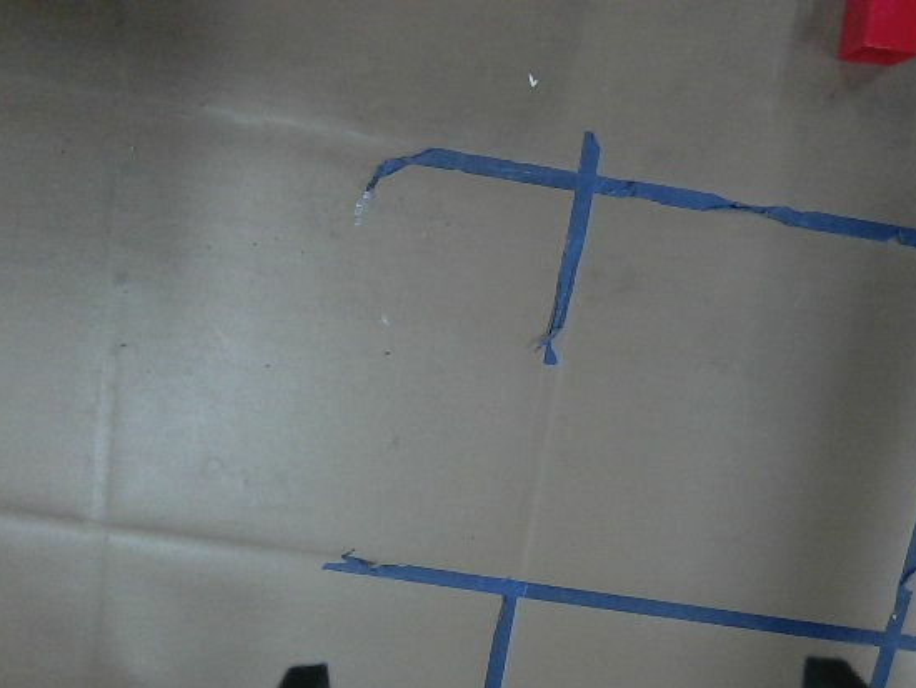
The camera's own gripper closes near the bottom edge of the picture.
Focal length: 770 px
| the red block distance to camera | 38 centimeters |
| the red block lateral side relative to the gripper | right |
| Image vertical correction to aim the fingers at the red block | up |
